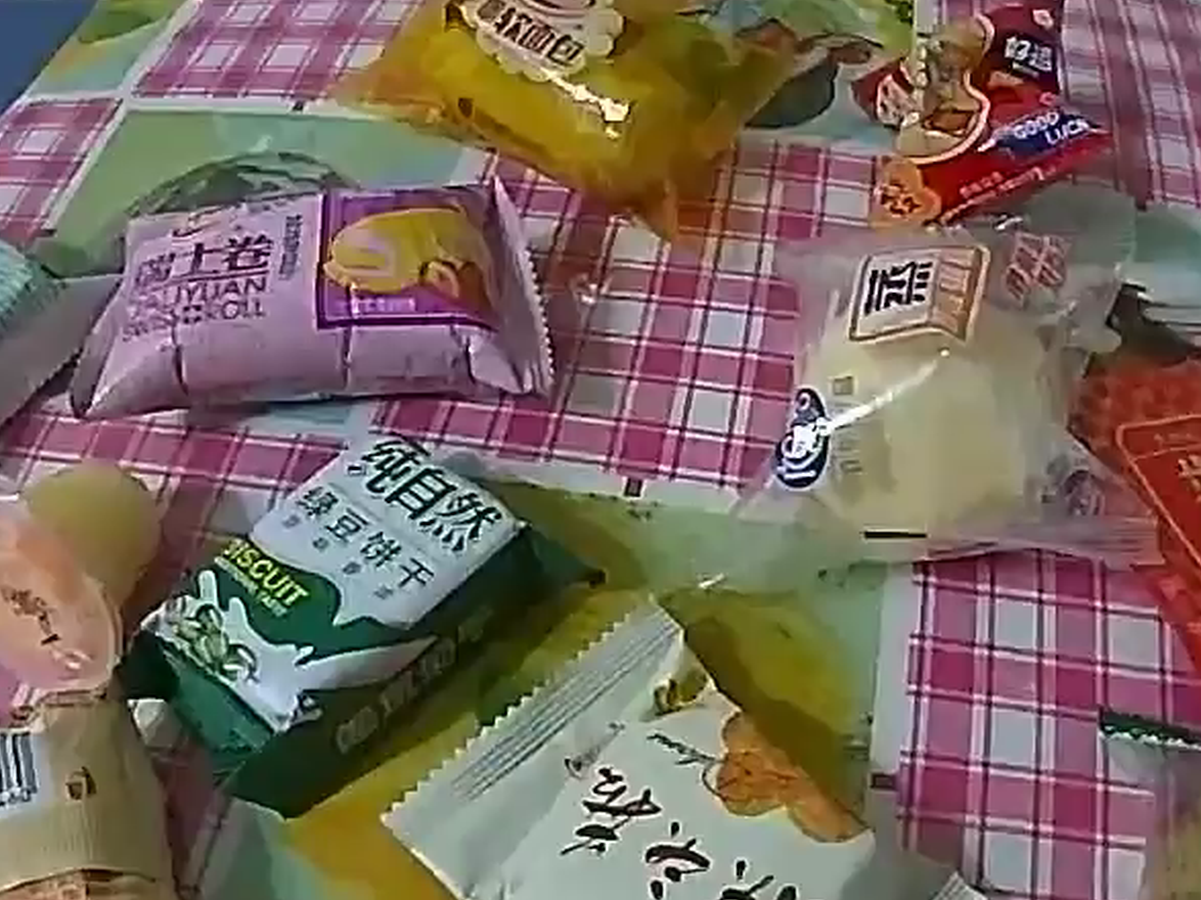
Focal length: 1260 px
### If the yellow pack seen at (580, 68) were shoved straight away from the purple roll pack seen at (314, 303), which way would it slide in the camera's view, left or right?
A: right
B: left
A

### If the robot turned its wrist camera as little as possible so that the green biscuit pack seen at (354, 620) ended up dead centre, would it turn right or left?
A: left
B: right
A

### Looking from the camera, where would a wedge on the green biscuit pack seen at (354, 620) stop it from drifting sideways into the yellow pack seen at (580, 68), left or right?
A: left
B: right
B

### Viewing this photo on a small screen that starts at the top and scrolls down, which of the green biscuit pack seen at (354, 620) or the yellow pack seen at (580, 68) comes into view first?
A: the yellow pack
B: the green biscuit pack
A

